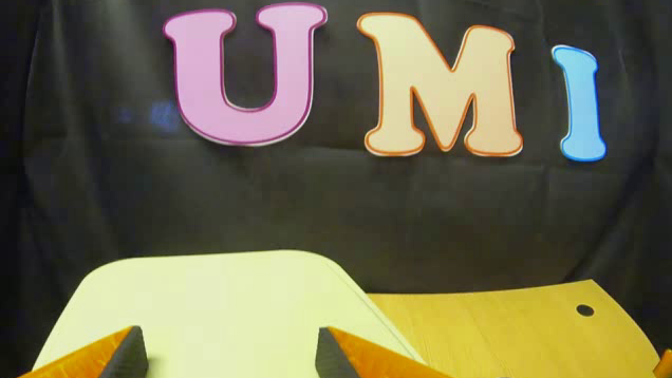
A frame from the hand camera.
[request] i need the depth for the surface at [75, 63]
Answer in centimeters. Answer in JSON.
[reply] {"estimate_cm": 46.6}
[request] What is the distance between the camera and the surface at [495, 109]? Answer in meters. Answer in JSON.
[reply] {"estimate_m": 0.520}
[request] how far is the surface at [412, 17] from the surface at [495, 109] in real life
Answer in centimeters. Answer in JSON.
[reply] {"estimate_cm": 21.6}
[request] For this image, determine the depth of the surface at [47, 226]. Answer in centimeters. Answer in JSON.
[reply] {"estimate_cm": 53.7}
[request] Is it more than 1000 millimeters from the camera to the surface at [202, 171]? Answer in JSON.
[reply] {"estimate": false}
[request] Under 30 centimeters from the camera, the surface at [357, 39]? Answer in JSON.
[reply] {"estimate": false}
